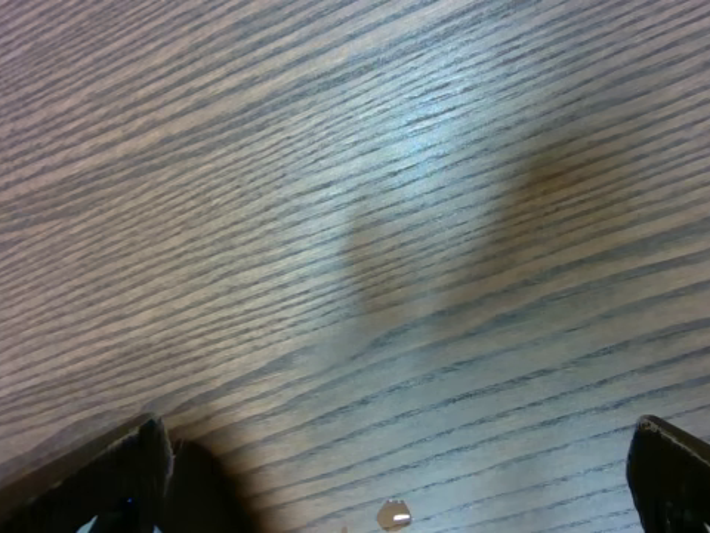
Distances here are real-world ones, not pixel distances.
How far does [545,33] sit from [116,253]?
0.172m

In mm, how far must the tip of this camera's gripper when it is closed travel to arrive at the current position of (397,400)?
84

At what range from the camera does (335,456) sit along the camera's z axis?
19.0cm

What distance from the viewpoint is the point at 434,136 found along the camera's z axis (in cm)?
15.4

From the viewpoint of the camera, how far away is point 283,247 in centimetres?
17.6

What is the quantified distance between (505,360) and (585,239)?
0.049 meters

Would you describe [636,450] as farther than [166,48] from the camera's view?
No

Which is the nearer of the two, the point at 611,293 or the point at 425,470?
the point at 611,293

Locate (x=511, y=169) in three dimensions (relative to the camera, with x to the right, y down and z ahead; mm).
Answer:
(50, -31, 149)

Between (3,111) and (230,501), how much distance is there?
17.7 centimetres

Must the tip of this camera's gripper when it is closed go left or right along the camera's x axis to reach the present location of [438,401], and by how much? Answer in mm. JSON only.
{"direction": "right", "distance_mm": 23}

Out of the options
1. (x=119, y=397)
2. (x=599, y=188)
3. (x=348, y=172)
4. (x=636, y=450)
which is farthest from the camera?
(x=119, y=397)

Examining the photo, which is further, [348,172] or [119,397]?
[119,397]

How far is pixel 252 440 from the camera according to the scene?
198mm

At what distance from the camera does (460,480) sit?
17.8 cm

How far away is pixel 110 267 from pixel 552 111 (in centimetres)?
17.3

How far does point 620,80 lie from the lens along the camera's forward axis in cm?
13.5

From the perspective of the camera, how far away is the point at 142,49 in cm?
17.3

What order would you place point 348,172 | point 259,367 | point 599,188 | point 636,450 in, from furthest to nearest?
point 259,367 > point 348,172 > point 599,188 > point 636,450

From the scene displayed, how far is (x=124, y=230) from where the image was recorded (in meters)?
0.191

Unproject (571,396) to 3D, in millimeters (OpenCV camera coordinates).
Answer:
(75, 45, 160)

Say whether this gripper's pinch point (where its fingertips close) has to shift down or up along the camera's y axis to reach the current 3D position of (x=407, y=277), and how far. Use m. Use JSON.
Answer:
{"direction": "up", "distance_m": 0.031}

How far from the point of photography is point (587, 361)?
156 millimetres

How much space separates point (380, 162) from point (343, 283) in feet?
0.146

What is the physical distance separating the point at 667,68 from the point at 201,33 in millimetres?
148

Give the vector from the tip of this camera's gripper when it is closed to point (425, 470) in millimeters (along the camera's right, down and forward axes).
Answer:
(19, 43, 86)

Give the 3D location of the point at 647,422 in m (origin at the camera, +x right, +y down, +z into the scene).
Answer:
(0.056, 0.030, 0.086)
